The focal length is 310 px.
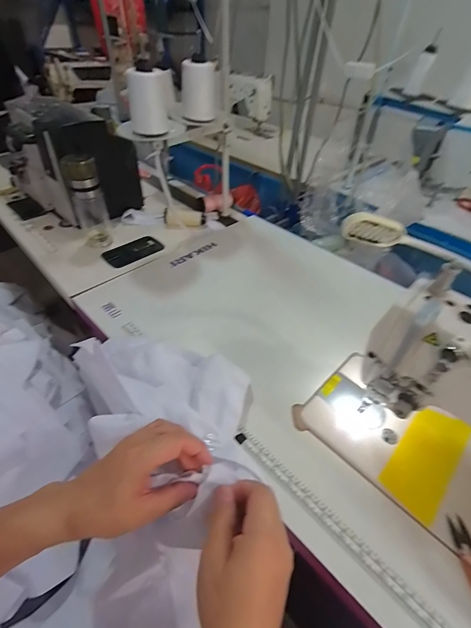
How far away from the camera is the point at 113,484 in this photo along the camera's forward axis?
285 mm

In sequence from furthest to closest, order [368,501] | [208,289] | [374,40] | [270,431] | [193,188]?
[193,188] → [374,40] → [208,289] → [270,431] → [368,501]

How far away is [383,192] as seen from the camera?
765 millimetres

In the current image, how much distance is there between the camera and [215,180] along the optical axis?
1.010m

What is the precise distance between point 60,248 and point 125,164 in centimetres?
27.0

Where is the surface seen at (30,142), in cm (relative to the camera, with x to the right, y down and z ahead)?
(-49.6, -41.6, 76.1)

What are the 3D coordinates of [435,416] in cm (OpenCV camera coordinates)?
(29.5, 15.1, 46.5)

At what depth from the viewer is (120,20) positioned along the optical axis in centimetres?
180.4

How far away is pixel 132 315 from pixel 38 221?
505 millimetres

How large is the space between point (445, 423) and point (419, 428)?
0.042 meters

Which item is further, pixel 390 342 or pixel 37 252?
pixel 37 252

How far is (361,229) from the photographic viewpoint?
345 millimetres

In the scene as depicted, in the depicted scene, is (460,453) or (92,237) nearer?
(460,453)

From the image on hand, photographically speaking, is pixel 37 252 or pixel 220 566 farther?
pixel 37 252

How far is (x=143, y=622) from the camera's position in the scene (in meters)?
0.359

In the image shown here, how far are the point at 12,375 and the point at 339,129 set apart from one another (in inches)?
39.22

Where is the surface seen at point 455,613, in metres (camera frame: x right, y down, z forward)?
(0.261, 0.355, 0.373)

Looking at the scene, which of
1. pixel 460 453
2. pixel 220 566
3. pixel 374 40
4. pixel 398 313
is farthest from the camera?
pixel 374 40

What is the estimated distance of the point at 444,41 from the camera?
0.793 m

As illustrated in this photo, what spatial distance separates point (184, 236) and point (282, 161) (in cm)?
38.2

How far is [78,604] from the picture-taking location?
0.424m

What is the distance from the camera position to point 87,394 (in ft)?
2.124

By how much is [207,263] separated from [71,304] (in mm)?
300
